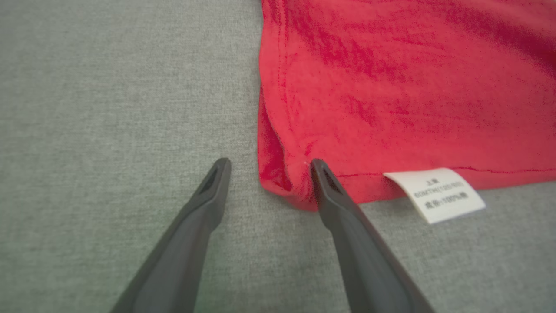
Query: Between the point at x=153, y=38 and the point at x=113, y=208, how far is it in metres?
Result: 0.115m
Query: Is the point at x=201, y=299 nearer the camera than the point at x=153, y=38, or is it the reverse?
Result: The point at x=201, y=299
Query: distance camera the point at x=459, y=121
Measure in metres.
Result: 0.125m
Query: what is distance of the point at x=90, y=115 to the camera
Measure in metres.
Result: 0.110m
